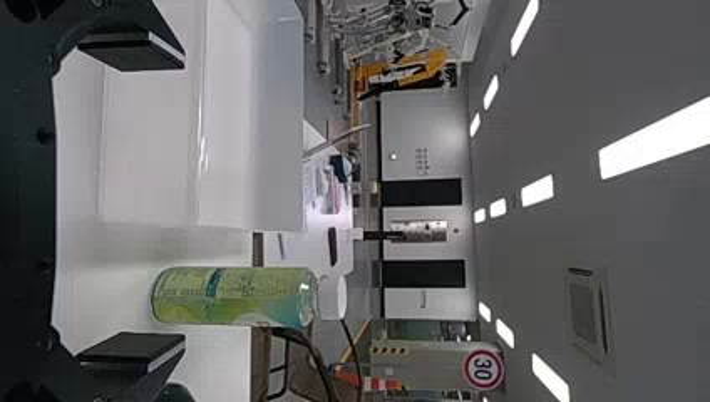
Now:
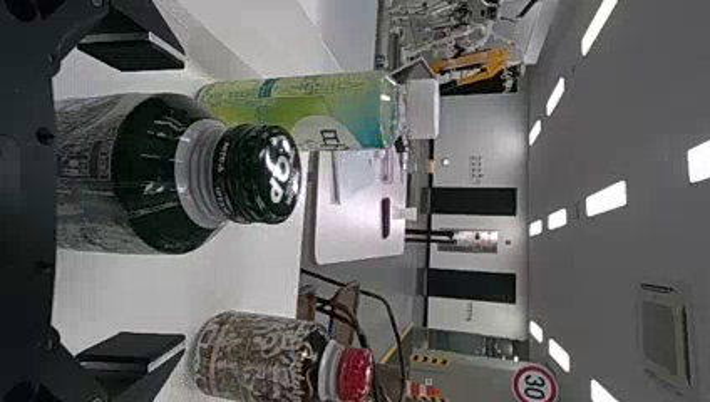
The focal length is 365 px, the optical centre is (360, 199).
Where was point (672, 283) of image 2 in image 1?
[592, 267]
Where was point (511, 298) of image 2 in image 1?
[461, 283]
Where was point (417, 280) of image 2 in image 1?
[373, 273]
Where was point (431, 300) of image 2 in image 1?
[387, 291]
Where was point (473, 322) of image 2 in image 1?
[427, 308]
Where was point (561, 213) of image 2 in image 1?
[501, 203]
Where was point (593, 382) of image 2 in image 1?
[534, 355]
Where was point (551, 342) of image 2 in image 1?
[498, 322]
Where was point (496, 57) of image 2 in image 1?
[434, 58]
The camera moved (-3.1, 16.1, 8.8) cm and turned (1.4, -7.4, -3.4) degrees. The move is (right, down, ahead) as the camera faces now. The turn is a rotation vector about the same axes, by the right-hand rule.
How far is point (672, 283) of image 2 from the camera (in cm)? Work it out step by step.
In image 1: (592, 267)
Lens distortion: small
Corrected for the turn = (592, 267) rotated by (-1.4, 7.4, 3.4) degrees = (661, 300)
Disparity in y = 300 − 283 = 17 px
Pixels from centre = 300 − 199 = 101 px
Depth = (focal length × move down − pixels from centre × move ahead) ÷ disparity = (365 × 16.1 − 101 × 8.8) ÷ 17 = (5876.5 − 888.8) ÷ 17 = 4987.7 ÷ 17 = 293.4 cm
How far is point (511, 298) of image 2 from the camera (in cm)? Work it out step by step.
In image 1: (461, 283)
Lens distortion: small
Corrected for the turn = (461, 283) rotated by (-1.4, 7.4, 3.4) degrees = (509, 304)
Disparity in y = 304 − 298 = 6 px, too small to triangulate
Estimated depth ≈ 889.7 cm
